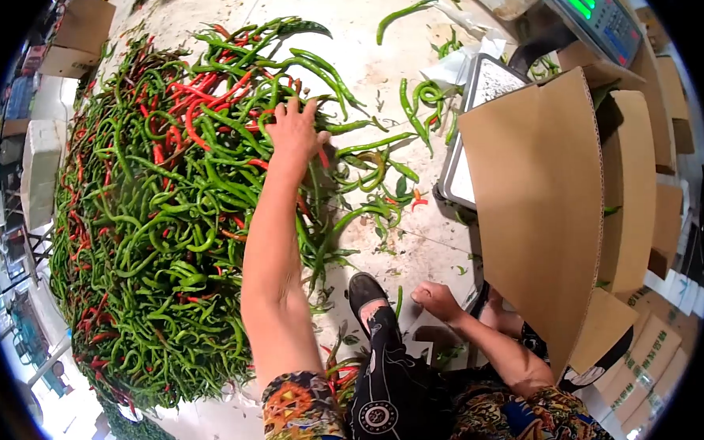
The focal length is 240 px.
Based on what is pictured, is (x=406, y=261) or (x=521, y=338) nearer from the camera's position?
(x=521, y=338)

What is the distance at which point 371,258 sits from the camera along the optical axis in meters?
0.56

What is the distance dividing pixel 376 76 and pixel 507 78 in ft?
0.96

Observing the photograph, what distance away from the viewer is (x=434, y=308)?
16.92 inches

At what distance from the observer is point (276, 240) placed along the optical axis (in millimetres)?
280

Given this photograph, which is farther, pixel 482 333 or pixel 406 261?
pixel 406 261

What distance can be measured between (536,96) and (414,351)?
26.97 inches

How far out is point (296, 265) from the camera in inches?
11.87

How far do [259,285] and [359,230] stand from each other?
0.32 m

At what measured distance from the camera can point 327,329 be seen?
607 mm

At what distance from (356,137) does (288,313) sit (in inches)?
15.03

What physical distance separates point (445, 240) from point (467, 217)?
0.07 metres

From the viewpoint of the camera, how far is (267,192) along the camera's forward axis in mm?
313

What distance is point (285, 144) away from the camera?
34.6cm

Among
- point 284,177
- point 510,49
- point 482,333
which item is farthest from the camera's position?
point 510,49

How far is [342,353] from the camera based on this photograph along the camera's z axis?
2.040 feet

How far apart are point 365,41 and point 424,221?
44.0 centimetres

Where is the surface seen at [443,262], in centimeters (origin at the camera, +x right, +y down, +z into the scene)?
(22.4, 10.3, 55.7)

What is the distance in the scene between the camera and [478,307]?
533mm

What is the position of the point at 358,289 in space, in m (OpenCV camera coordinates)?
(0.014, 0.159, 0.540)

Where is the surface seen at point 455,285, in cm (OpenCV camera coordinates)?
(26.9, 17.0, 57.4)

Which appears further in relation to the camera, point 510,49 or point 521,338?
point 510,49

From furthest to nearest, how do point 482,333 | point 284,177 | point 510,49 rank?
point 510,49
point 482,333
point 284,177
